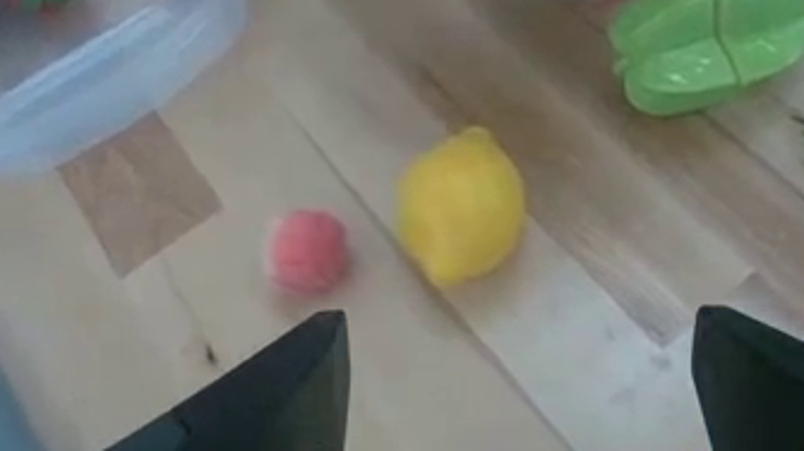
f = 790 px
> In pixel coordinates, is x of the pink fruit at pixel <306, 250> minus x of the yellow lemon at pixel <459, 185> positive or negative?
negative
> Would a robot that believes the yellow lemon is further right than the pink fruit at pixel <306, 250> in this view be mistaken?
no
